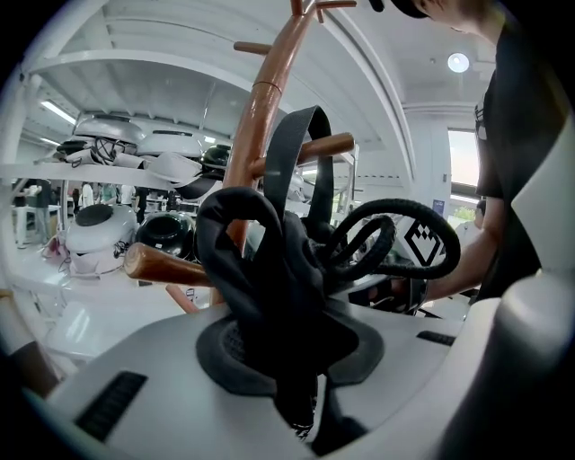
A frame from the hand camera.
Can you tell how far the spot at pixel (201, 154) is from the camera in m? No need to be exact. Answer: 0.5 m
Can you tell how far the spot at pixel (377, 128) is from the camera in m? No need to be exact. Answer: 1.4 m
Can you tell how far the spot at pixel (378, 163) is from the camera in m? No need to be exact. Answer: 2.6 m
